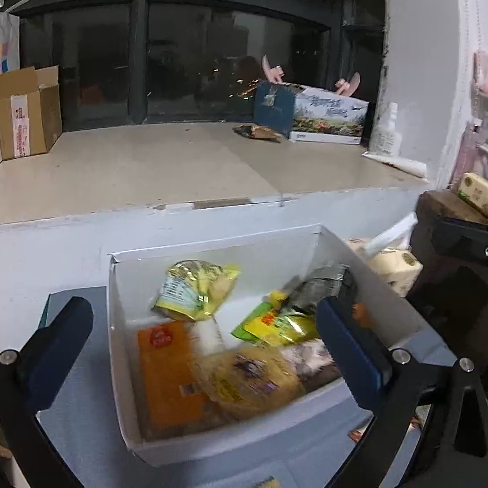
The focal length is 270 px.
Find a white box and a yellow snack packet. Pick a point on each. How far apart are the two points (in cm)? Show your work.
White box: at (275, 260), depth ≈ 35.7 cm
Yellow snack packet: at (194, 289), depth ≈ 26.2 cm
Difference in the image plane ≈ 10.7 cm
Depth difference = 35.7 − 26.2 = 9.5 cm
Total distance = √(difference in the image plane² + depth difference²) = √(10.7² + 9.5²) = 14.3 cm
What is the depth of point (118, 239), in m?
0.36
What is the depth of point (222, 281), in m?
0.27
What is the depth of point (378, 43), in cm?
64.6
